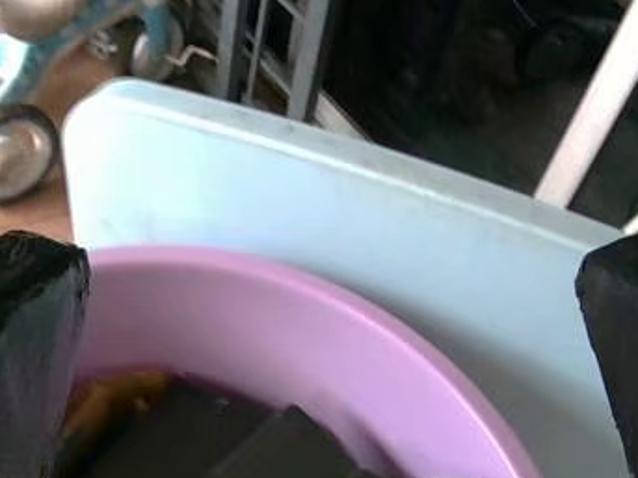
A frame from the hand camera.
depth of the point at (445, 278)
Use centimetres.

36.8 centimetres

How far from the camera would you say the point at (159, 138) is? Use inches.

14.6 inches

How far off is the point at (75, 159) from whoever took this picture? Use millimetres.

389 millimetres

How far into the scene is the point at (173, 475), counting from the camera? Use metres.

0.355 metres

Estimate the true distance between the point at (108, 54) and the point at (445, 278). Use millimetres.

1197 millimetres

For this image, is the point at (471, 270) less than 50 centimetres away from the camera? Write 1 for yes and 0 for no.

1

